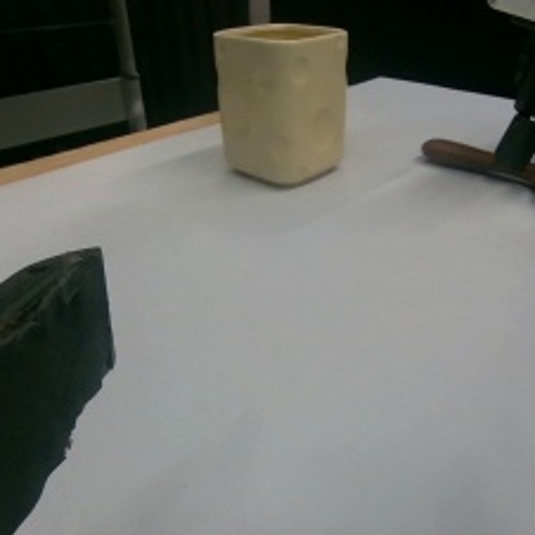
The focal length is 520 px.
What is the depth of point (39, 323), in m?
0.072
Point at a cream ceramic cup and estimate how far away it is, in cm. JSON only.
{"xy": [282, 60], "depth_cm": 35.1}
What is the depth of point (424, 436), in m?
0.199
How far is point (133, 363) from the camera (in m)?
0.233
